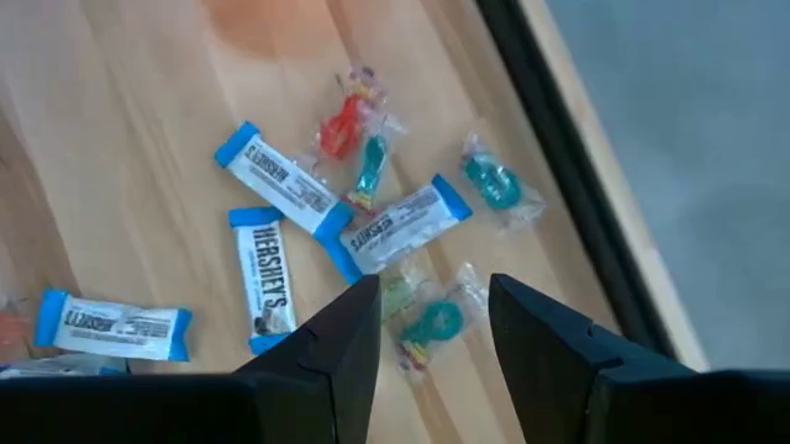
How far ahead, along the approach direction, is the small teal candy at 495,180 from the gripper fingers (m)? Approx. 0.156 meters.
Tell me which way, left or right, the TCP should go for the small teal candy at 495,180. Looks like right.
